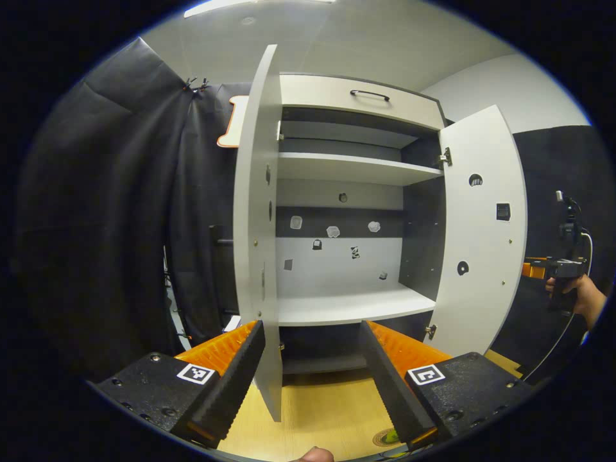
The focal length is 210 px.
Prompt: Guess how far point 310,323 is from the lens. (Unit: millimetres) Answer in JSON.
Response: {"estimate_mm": 443}

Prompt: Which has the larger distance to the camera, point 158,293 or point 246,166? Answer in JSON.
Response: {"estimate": "point 158,293"}

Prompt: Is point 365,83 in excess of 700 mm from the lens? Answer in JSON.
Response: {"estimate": false}

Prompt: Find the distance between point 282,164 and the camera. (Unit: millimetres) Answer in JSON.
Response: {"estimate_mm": 510}

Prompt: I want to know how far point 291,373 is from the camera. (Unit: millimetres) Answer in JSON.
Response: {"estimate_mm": 434}

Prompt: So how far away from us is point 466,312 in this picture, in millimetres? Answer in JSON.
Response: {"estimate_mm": 342}

